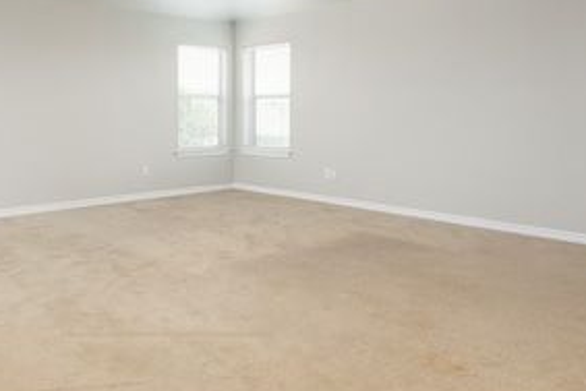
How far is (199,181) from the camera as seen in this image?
7070 mm

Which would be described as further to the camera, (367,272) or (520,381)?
(367,272)

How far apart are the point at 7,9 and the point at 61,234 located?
8.21 feet

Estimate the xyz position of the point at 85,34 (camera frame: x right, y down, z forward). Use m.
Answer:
(-2.46, -1.90, 5.41)

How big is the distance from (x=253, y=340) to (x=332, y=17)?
4.69 metres

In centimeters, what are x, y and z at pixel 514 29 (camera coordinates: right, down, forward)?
(199, -160, 511)

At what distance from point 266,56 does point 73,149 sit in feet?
10.1

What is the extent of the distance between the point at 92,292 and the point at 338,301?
149 centimetres

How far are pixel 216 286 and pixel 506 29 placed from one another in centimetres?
377

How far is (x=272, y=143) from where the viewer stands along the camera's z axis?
23.7 feet

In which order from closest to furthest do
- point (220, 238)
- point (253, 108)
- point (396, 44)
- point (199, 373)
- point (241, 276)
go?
point (199, 373), point (241, 276), point (220, 238), point (396, 44), point (253, 108)

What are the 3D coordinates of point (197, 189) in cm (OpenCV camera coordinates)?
(-139, -11, 703)

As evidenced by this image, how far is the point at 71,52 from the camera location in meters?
5.31

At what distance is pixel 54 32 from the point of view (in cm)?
511

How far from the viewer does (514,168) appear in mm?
5288

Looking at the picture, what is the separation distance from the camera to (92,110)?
5.63 meters

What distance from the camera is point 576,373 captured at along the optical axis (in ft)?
8.50

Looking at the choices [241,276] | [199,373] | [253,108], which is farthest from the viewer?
[253,108]

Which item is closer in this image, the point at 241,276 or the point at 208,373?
the point at 208,373

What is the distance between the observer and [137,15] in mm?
5927

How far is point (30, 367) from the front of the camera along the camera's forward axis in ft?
7.03

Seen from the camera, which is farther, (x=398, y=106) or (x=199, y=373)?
(x=398, y=106)

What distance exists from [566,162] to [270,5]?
3668 mm
